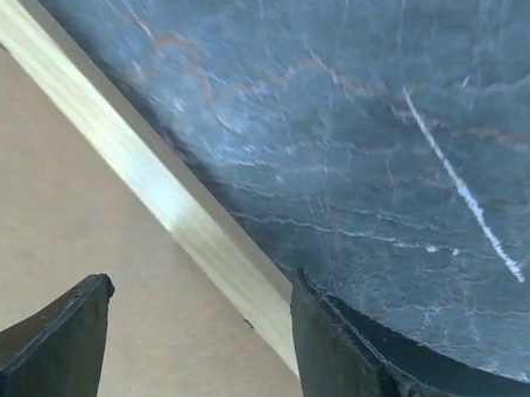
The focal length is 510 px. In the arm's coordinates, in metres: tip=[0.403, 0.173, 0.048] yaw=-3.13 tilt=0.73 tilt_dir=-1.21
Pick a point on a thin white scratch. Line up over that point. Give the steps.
Thin white scratch: pixel (421, 121)
Going straight down, the gripper lands at: (221, 260)
Offset right in the image ≈ 0.061 m
Offset up in the image ≈ 0.047 m
Image right, in the arm's axes = (cos(yaw), sin(yaw)) = (cos(-3.13), sin(-3.13)) = (-1.000, -0.012)
Image up, in the arm's axes = (-sin(yaw), cos(yaw)) = (0.012, -1.000)
Move = offset right × image right + offset up × image up = 0.061 × (-1.000, -0.012) + 0.047 × (0.012, -1.000) = (-0.060, -0.048) m
New position = tip + move = (0.403, 0.173) + (-0.060, -0.048) = (0.343, 0.125) m
Length of the move = √((-0.060)² + (-0.048)²) = 0.077 m
Lined up to begin with (within 0.02 m)? 0.077 ≥ 0.02, so no
